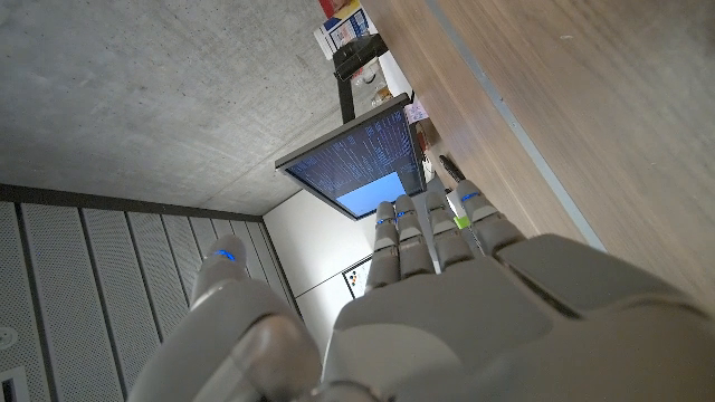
| the lit monitor depth from viewpoint (metres) | 0.77 |
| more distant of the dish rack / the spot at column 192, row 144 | Dish rack not found |
| deeper object, the spot at column 200, row 99 vs the spot at column 244, row 126 | spot at column 244, row 126 |
